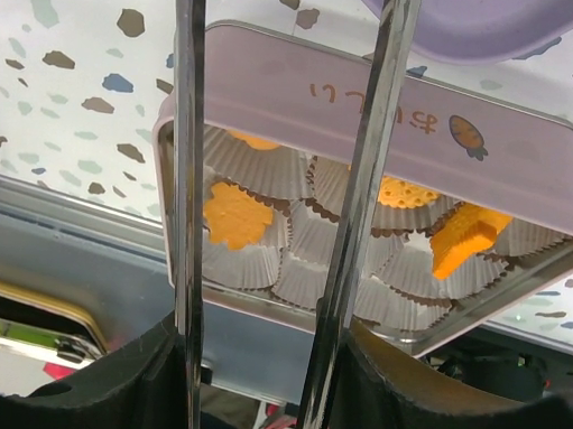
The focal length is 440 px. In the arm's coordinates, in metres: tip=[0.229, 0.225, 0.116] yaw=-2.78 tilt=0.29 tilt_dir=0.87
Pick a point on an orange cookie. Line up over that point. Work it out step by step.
Orange cookie: at (472, 229)
Going straight down, the gripper lands at: (320, 94)
Error right in the picture ≈ 0.077 m
Error up in the picture ≈ -0.017 m
Picture right, in the arm's axes = (cos(yaw), sin(yaw)) = (cos(-2.78), sin(-2.78)) = (-0.935, -0.354)
Picture up, in the arm's axes = (-sin(yaw), cos(yaw)) = (0.354, -0.935)
Move = error right × picture right + error up × picture up = 0.077 × (-0.935, -0.354) + (-0.017) × (0.354, -0.935) = (-0.078, -0.011) m
New position = tip + move = (0.229, 0.225) + (-0.078, -0.011) = (0.151, 0.214) m
Distance to move = √((-0.078)² + (-0.011)²) = 0.079 m
Already lined up (within 0.02 m)? 0.079 ≥ 0.02, so no
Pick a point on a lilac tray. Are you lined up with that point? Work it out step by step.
Lilac tray: at (477, 20)
Going straight down, the gripper lands at: (320, 94)
Error right in the picture ≈ 0.053 m
Error up in the picture ≈ 0.047 m
Picture right, in the arm's axes = (cos(yaw), sin(yaw)) = (cos(-2.78), sin(-2.78)) = (-0.935, -0.354)
Picture up, in the arm's axes = (-sin(yaw), cos(yaw)) = (0.354, -0.935)
Move = error right × picture right + error up × picture up = 0.053 × (-0.935, -0.354) + 0.047 × (0.354, -0.935) = (-0.033, -0.063) m
New position = tip + move = (0.229, 0.225) + (-0.033, -0.063) = (0.196, 0.162) m
Distance to move = √((-0.033)² + (-0.063)²) = 0.071 m
Lined up (within 0.02 m)? 0.071 ≥ 0.02, so no
